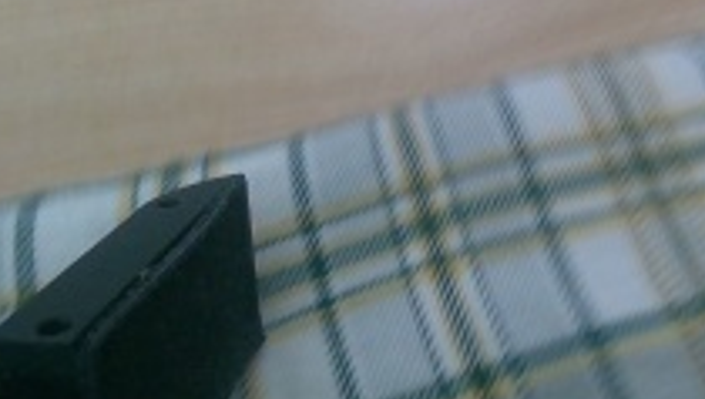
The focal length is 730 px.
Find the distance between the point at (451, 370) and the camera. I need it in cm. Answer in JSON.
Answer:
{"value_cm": 10.7}
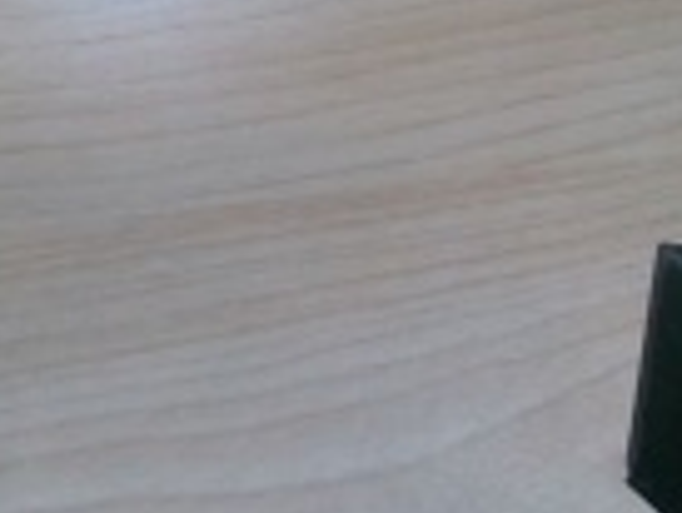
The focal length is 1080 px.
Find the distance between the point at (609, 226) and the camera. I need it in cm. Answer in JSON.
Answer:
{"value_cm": 15.2}
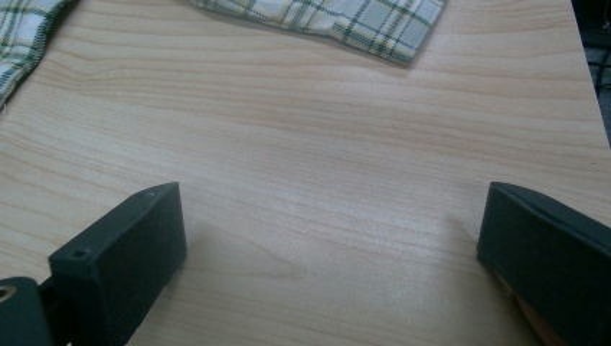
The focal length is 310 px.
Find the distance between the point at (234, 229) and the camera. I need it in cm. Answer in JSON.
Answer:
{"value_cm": 10.1}
